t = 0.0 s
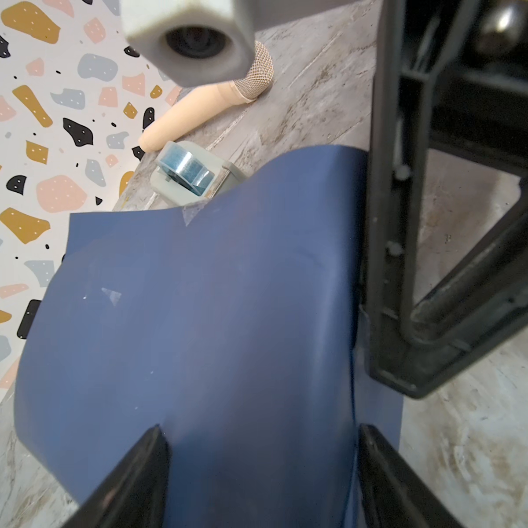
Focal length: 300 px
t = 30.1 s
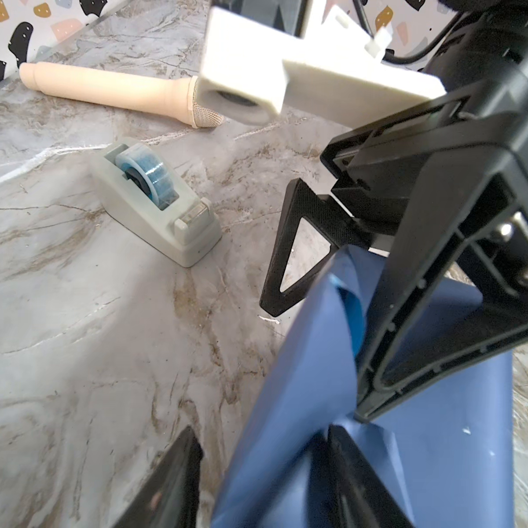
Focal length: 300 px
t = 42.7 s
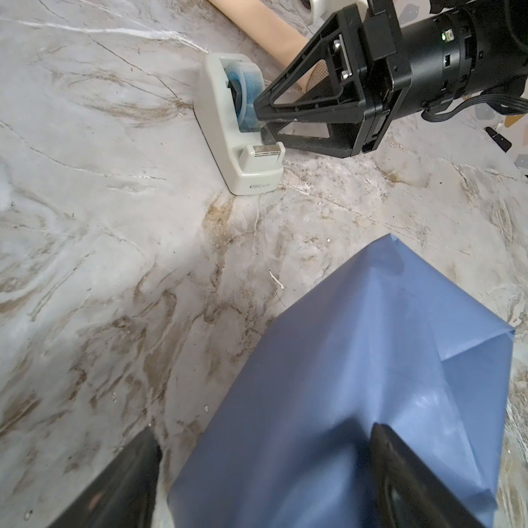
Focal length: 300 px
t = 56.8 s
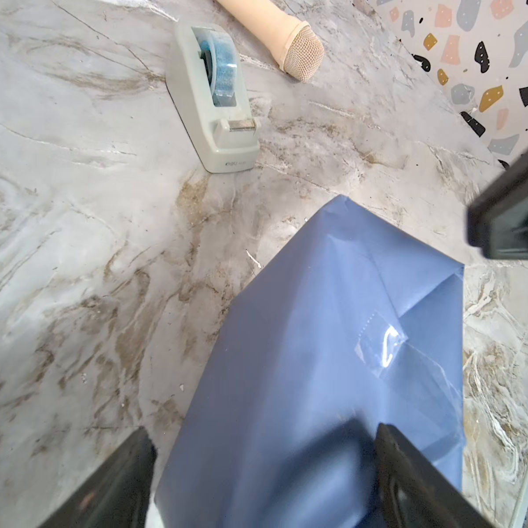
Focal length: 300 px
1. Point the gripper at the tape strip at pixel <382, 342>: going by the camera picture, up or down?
up
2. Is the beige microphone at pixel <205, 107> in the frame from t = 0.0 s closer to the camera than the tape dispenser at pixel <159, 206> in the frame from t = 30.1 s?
no
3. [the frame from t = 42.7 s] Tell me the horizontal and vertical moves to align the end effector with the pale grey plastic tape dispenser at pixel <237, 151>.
left by 0.021 metres and up by 0.065 metres
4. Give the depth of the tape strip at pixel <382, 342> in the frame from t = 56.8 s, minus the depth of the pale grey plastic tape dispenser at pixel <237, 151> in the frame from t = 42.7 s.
-0.156 metres
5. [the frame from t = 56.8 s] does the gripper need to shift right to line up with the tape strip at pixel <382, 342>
yes
